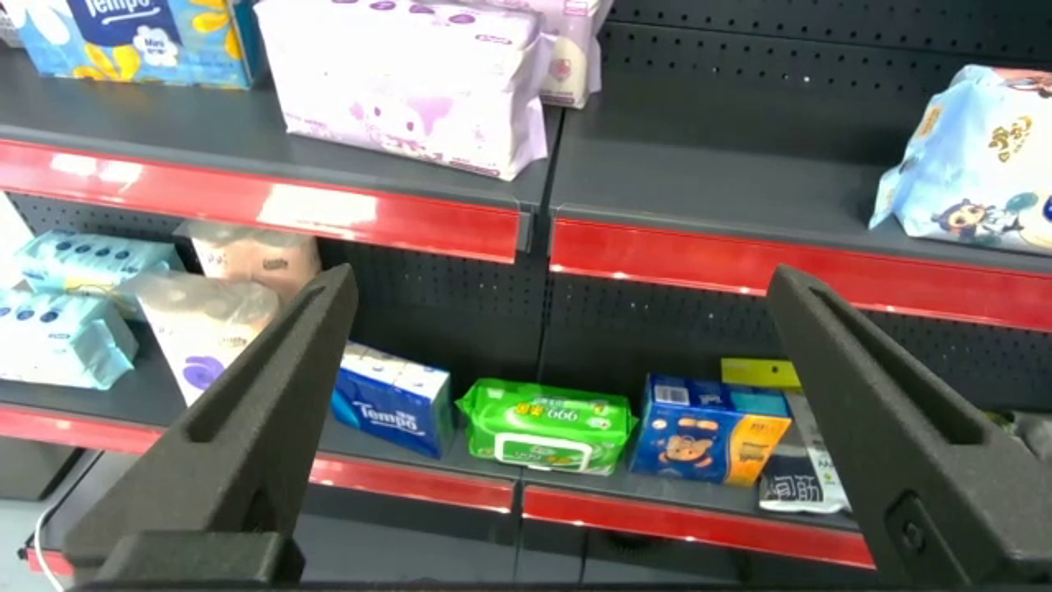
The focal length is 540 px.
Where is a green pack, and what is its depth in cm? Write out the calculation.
Position in the image: (546, 428)
Edge pixels: (468, 416), (626, 439)
Size in the image = sqrt((626 - 468)**2 + (439 - 416)**2) = 160 px
Physical size ~ 18.1 cm
Depth = focal length * physical size / size in the image = 540 * 18.1 / 160 = 61.1 cm
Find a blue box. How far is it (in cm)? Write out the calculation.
Position in the image: (714, 425)
Edge pixels: (642, 422), (779, 440)
Size in the image = sqrt((779 - 642)**2 + (440 - 422)**2) = 138 px
Physical size ~ 15.8 cm
Depth = focal length * physical size / size in the image = 540 * 15.8 / 138 = 61.8 cm
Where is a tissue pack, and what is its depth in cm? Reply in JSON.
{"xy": [392, 392], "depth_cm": 57.9}
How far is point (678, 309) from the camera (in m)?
0.77
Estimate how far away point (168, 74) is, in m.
0.48
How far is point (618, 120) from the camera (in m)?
0.50
